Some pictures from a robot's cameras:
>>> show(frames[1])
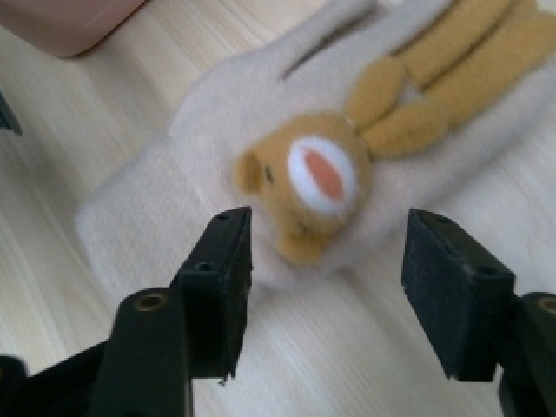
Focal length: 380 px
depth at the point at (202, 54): 7.7 inches
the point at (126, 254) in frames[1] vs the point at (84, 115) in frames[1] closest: the point at (126, 254) in frames[1]
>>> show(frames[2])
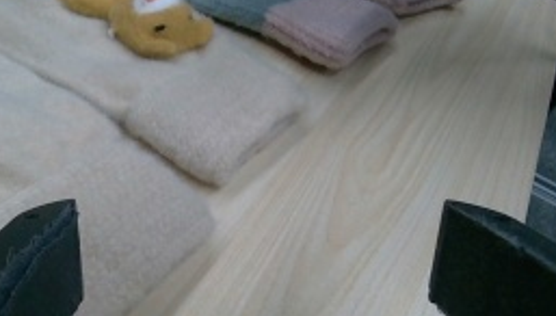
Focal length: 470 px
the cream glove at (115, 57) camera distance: 8.5 inches
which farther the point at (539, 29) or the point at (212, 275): the point at (539, 29)
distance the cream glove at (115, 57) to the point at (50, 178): 3.3 inches
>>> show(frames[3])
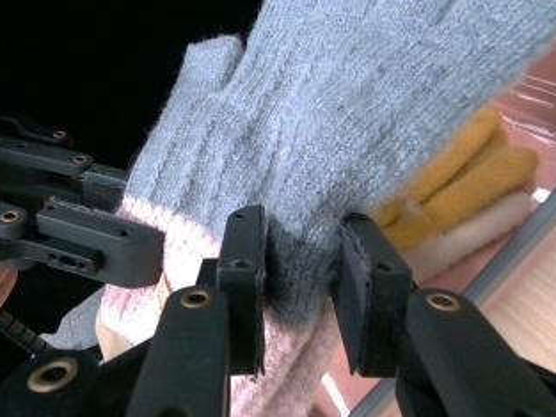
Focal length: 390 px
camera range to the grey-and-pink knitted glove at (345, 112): 3.6 inches
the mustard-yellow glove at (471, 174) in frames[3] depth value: 8.4 inches
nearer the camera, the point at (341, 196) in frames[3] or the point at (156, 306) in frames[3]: the point at (341, 196) in frames[3]
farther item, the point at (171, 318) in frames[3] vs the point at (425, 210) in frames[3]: the point at (425, 210) in frames[3]
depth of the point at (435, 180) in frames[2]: 9.1 inches
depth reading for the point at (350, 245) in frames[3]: 3.3 inches
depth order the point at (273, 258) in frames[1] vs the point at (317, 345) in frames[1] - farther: the point at (317, 345) in frames[1]
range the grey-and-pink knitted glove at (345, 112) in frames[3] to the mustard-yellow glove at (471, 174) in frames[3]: 5.9 inches
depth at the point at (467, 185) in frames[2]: 9.2 inches
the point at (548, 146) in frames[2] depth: 54.6 inches
